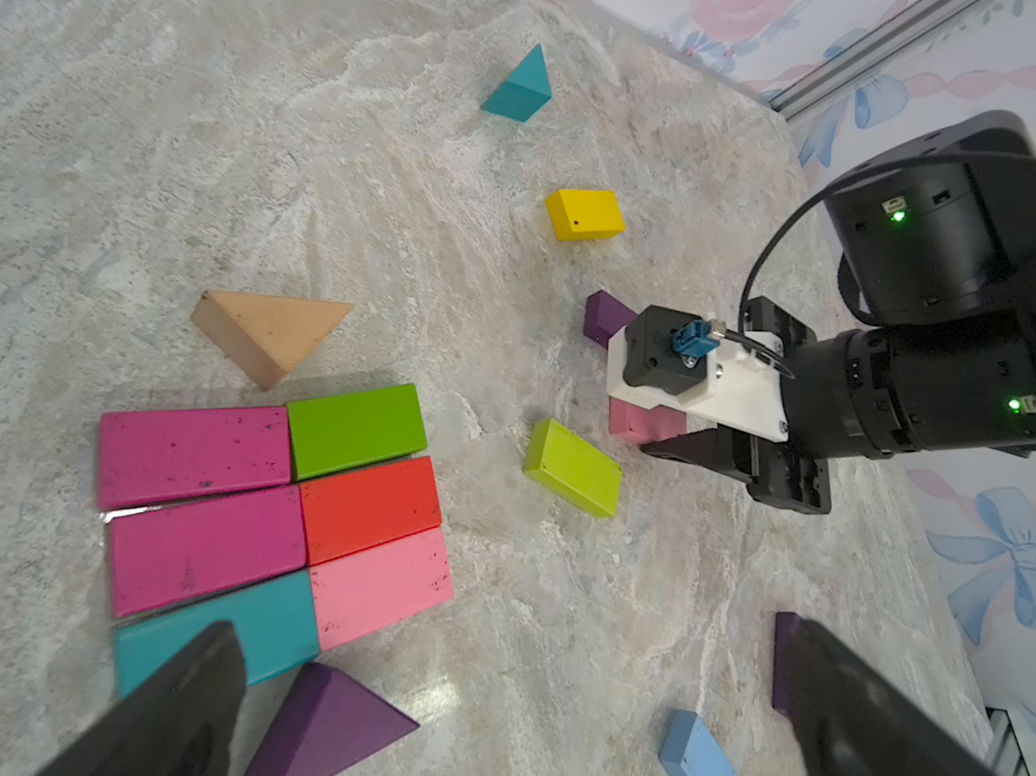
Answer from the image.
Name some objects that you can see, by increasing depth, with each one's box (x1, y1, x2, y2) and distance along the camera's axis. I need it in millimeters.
- pink block: [109, 486, 307, 617], 187 mm
- pink block: [98, 407, 292, 510], 192 mm
- light blue block: [115, 570, 320, 696], 201 mm
- wooden triangular block: [192, 290, 353, 390], 215 mm
- pink block: [310, 527, 454, 651], 221 mm
- red rectangular block: [299, 457, 442, 565], 227 mm
- green rectangular block: [287, 385, 427, 481], 237 mm
- green rectangular block: [524, 419, 622, 518], 308 mm
- teal triangular block: [483, 45, 552, 122], 366 mm
- yellow block: [546, 189, 626, 242], 382 mm

